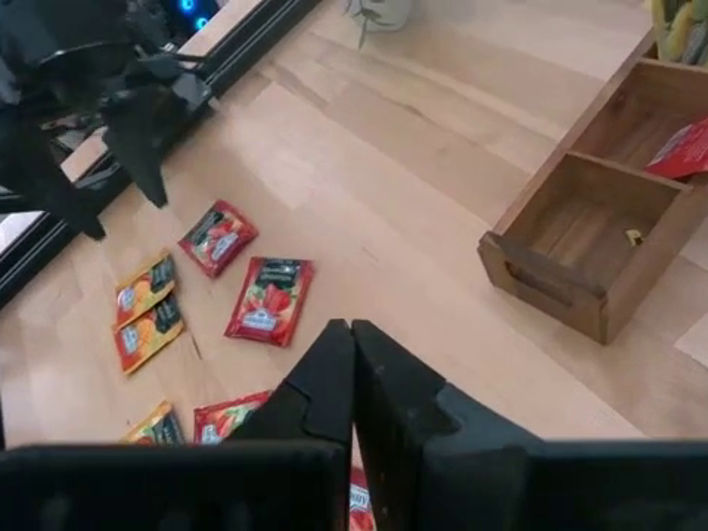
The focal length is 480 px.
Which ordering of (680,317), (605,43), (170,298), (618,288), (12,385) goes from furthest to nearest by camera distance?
(12,385), (170,298), (605,43), (680,317), (618,288)

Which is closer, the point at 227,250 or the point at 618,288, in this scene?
the point at 618,288

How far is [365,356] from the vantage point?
89 mm

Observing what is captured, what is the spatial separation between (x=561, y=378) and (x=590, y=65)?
0.249 m

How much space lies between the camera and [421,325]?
0.338 metres

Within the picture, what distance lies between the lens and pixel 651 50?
31.3 centimetres

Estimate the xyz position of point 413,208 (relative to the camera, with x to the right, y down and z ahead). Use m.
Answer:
(0.047, -0.045, 0.389)

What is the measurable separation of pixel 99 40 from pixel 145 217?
313 millimetres

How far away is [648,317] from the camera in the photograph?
0.285m

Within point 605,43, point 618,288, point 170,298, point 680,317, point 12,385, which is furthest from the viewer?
point 12,385

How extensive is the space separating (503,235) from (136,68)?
0.876 feet

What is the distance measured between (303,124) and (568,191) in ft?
0.922

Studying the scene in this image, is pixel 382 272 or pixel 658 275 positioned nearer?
pixel 658 275

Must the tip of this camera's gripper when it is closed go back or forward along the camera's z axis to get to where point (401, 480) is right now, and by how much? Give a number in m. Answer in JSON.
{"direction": "back", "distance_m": 0.038}

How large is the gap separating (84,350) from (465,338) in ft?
1.269

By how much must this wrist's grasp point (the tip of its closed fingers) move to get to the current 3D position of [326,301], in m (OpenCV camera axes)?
(-0.023, 0.011, 0.271)

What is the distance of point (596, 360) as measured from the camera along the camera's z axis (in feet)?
0.934

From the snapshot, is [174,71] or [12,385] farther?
[12,385]

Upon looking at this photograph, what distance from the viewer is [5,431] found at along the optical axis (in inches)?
18.50

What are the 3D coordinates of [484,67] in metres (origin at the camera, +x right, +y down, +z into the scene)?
(0.114, -0.175, 0.430)

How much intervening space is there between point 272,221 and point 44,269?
352 millimetres

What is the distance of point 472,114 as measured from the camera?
41.1 cm

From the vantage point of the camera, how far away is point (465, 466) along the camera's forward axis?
5.2cm

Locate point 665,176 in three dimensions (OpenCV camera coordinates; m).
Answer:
(0.173, -0.050, 0.281)

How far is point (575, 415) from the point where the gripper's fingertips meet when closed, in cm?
21.5

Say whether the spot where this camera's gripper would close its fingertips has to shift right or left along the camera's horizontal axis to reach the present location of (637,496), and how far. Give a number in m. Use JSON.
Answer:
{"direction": "right", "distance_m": 0.021}

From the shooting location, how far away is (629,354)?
0.918ft
